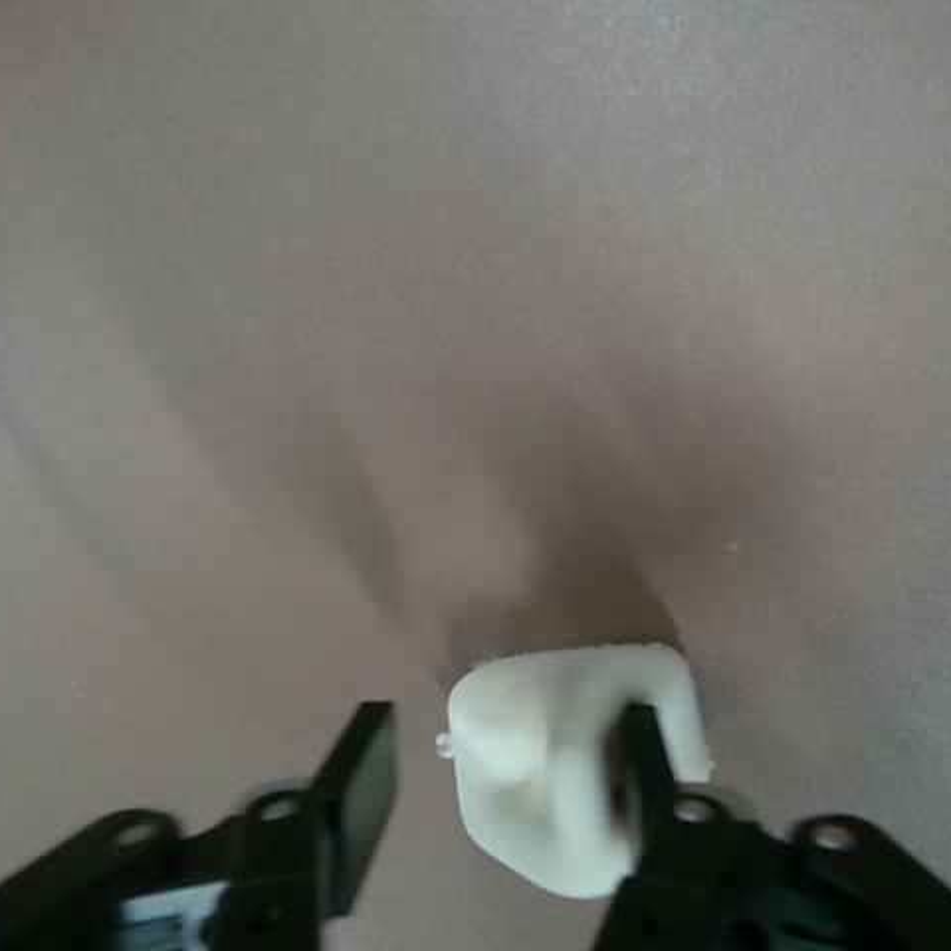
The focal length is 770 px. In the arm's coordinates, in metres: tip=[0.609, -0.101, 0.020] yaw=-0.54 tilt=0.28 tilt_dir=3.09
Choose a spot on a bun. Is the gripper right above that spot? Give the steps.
Bun: at (567, 761)
Where the gripper would land: (504, 774)
Gap right in the image ≈ 0.016 m
Gap up in the image ≈ 0.013 m
Image right, in the arm's axes = (cos(yaw), sin(yaw)) = (cos(-0.54), sin(-0.54)) = (0.858, -0.514)
Image up, in the arm's axes = (-sin(yaw), cos(yaw)) = (0.514, 0.858)
Move = gap right * image right + gap up * image up = 0.016 * (0.858, -0.514) + 0.013 * (0.514, 0.858) = (0.020, 0.003) m
Target = tip + move = (0.609, -0.101) + (0.020, 0.003) = (0.629, -0.098) m
Length of the move = sqrt(0.020^2 + 0.003^2) = 0.02022 m
Lined up (within 0.02 m)? 0.02022 >= 0.02, so no
